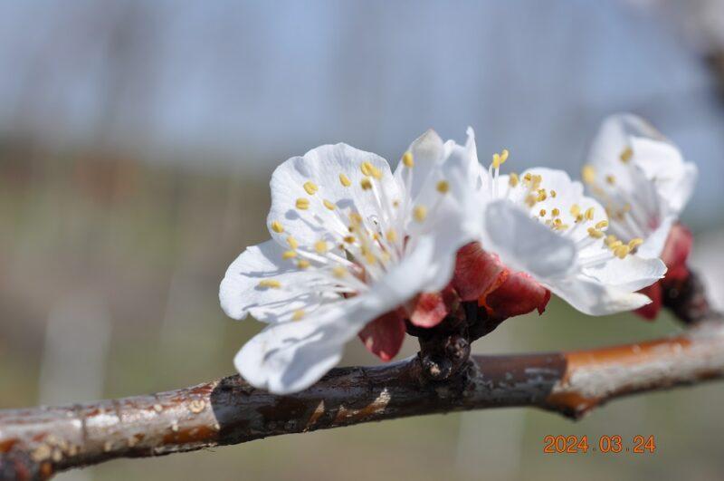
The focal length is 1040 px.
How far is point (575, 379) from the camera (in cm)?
13.0
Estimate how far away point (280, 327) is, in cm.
10.3
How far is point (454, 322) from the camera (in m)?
0.106
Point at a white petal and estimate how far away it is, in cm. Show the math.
Pixel: (302, 347)
Edges: (244, 378), (382, 312)
Size in pixels = sqrt((382 - 244)**2 + (378 - 312)**2) = 153 px
True size ~ 1.4 cm
Distance from the camera = focal length * true size / size in pixels = 1040 * 1.4 / 153 = 9.5 cm
